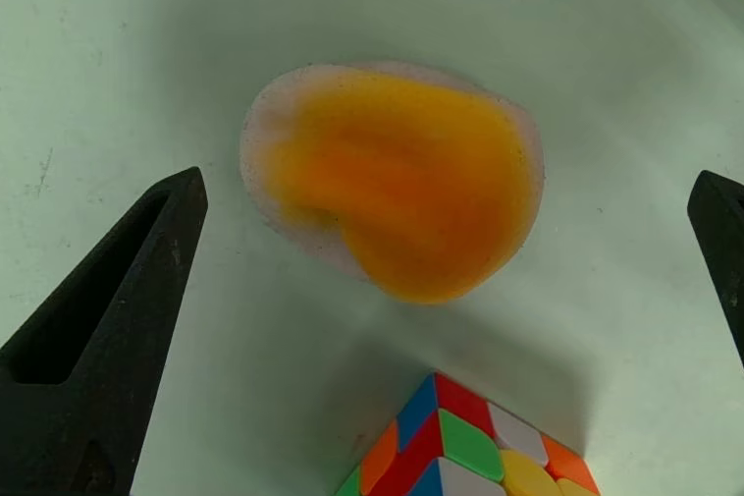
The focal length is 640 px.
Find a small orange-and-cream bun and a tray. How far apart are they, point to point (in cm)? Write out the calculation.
Small orange-and-cream bun: pixel (396, 173), depth: about 11.9 cm
Tray: pixel (33, 18), depth: about 14.9 cm
Offset in the image plane: about 9.4 cm
Depth offset = 14.9 - 11.9 = 3.0 cm
Total distance = sqrt(offset in the image plane^2 + depth offset^2) = sqrt(9.4^2 + 3.0^2) = 9.9 cm
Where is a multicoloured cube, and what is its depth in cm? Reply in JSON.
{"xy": [465, 487], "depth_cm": 13.7}
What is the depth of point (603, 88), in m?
0.157
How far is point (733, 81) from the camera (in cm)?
15.7
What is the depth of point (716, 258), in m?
0.111
